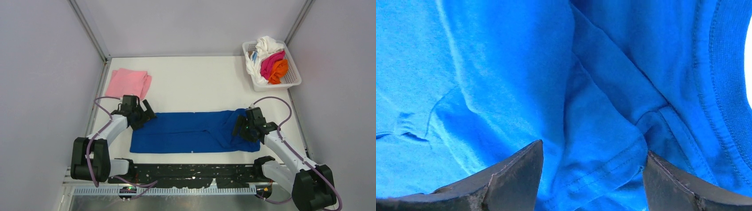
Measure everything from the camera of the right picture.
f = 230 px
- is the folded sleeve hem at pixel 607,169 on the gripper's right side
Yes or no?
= Yes.
